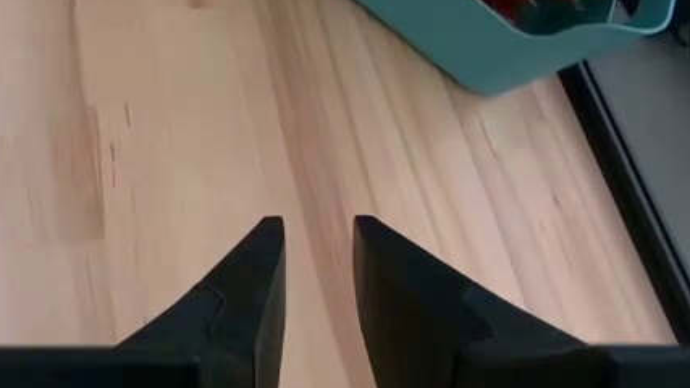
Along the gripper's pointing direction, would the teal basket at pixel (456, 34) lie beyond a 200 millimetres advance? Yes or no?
yes
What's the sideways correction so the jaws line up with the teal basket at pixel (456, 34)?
111 millimetres to the right
